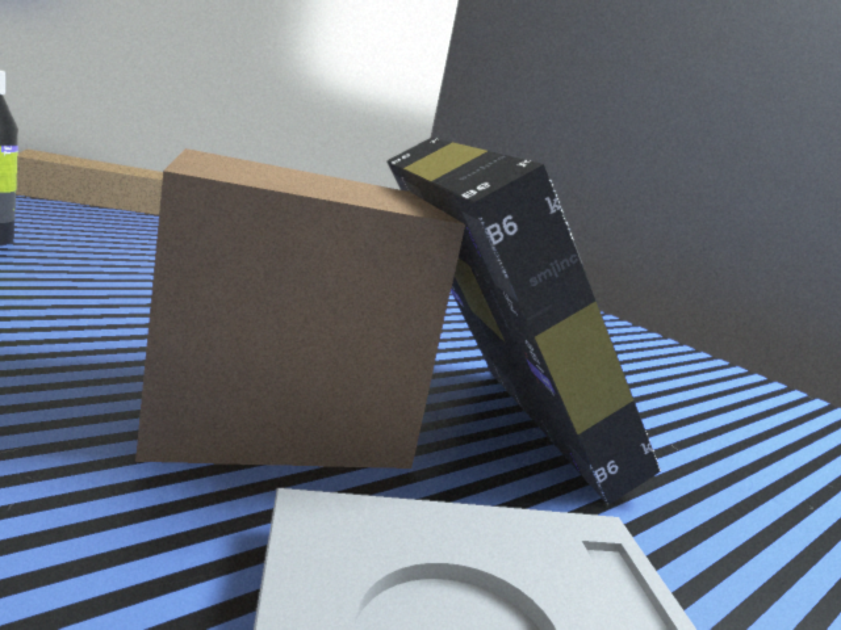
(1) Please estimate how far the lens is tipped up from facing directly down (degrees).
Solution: 74°.
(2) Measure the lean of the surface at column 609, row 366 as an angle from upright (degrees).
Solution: 0°.
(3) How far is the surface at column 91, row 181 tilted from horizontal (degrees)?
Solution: 90°.
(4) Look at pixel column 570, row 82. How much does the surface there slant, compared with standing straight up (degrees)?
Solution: 0°.
